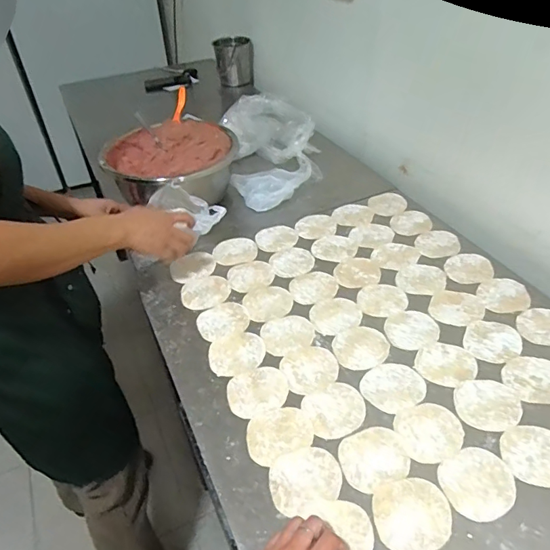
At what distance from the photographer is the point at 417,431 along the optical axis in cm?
58.7

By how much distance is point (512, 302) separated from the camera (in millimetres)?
748

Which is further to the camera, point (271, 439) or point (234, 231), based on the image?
point (234, 231)

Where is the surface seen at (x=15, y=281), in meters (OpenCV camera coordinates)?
(-0.328, 0.008, 0.584)

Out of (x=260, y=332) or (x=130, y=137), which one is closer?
(x=260, y=332)

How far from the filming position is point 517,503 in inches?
20.25

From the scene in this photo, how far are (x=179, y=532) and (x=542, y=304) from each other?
1051mm

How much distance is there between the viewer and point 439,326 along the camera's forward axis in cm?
71.7

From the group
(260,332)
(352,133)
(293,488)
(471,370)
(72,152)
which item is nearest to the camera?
(293,488)

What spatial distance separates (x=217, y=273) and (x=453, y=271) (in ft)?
1.366

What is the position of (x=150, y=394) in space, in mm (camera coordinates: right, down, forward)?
(-375, 360, 1393)

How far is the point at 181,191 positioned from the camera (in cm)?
85.3

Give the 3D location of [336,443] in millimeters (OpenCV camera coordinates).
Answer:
(77, 212, 579)

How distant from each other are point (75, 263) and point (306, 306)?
1.171ft

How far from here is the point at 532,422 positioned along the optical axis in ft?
1.929

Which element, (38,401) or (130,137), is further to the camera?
(130,137)

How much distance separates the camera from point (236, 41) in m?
1.501

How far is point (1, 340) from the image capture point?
27.03 inches

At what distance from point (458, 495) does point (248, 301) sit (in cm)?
41.0

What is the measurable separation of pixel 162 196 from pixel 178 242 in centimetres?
16.5

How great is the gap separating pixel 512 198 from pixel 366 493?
613mm

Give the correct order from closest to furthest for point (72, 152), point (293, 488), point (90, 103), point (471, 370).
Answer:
point (293, 488)
point (471, 370)
point (90, 103)
point (72, 152)

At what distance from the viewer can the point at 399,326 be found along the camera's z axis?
2.359ft
